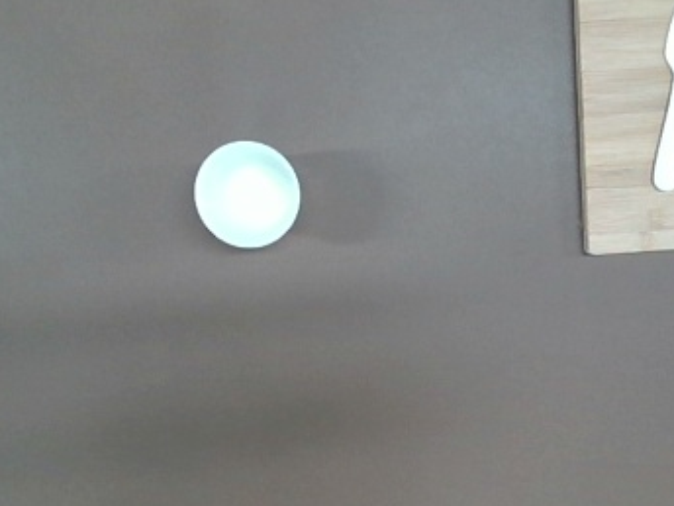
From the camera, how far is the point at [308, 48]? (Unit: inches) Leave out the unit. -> 24.9
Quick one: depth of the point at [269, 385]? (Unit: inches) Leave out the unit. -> 26.0
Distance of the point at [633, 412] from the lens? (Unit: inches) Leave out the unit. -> 24.9
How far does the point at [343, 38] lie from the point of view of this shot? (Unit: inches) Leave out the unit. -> 24.8
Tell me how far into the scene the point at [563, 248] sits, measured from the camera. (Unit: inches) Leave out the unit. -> 24.6
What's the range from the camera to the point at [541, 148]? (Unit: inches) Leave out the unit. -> 24.5
